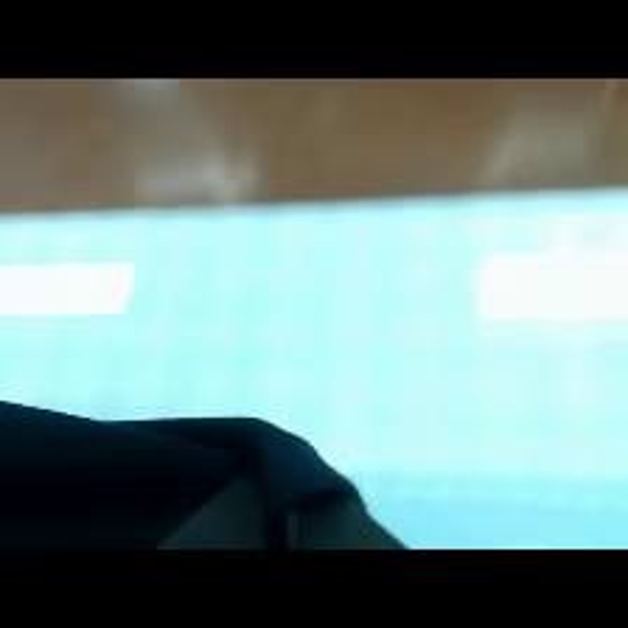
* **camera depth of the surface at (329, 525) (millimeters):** 142
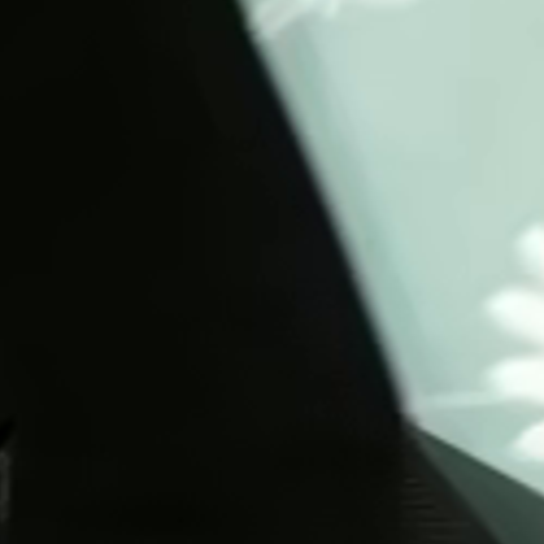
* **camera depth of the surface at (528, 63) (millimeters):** 273
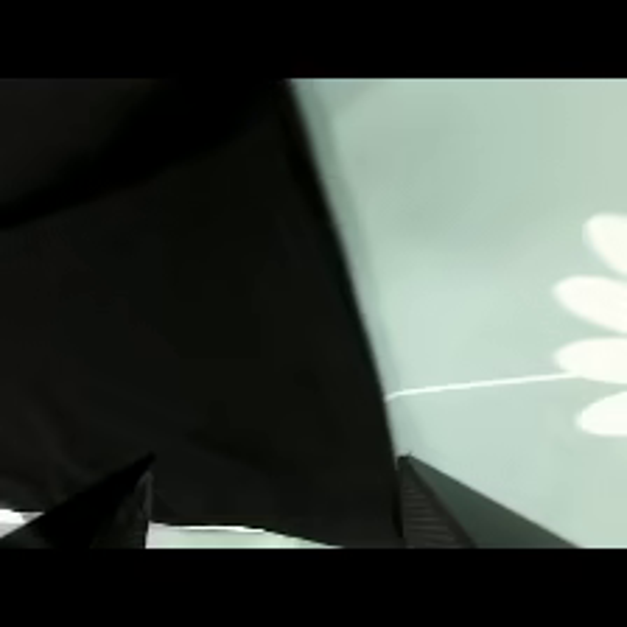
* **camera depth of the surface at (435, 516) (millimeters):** 164
